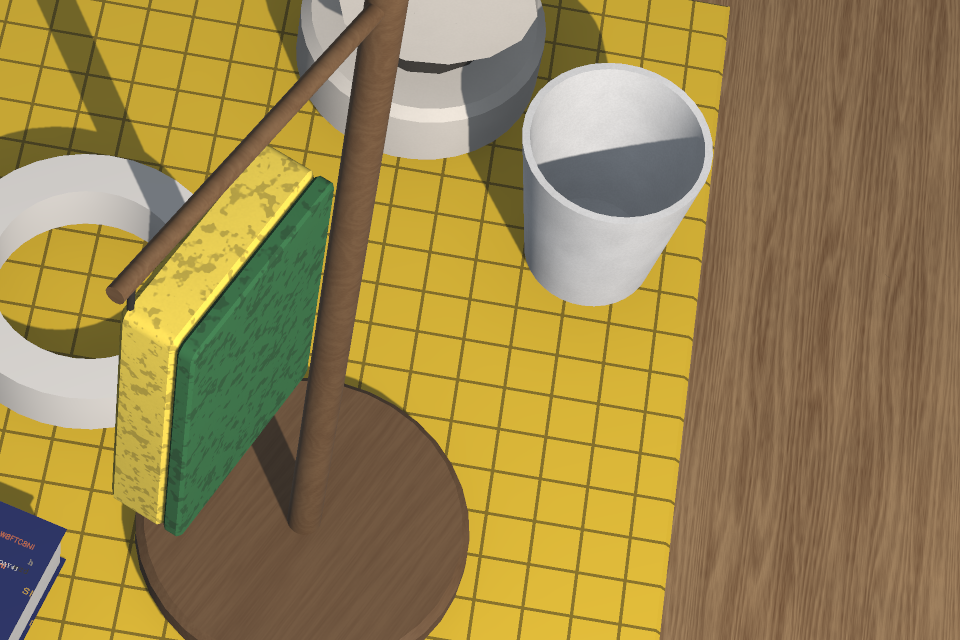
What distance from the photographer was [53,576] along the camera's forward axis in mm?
1258

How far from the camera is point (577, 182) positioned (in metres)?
1.360

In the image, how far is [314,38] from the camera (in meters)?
1.356

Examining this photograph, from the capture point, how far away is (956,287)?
247.1 cm

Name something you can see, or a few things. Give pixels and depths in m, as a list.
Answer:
- cup (609, 169): 1.354 m

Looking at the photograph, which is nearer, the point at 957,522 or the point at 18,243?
the point at 18,243

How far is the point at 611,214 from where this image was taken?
1365 mm

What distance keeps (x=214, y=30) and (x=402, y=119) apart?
10.1 cm

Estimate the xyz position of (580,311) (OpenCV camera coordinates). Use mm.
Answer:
(40, -3, 1345)

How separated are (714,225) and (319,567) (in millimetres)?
1249

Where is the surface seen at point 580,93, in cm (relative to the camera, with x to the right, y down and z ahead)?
(3.9, -8.9, 131.6)

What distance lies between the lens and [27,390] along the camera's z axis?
127.3cm

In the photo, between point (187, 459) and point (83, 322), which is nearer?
point (187, 459)

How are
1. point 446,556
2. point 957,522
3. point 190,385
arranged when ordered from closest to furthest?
point 190,385, point 446,556, point 957,522

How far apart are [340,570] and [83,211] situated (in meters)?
0.187

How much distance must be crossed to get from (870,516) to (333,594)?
3.806 ft

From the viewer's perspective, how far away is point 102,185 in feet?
4.332

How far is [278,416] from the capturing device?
1.289 meters
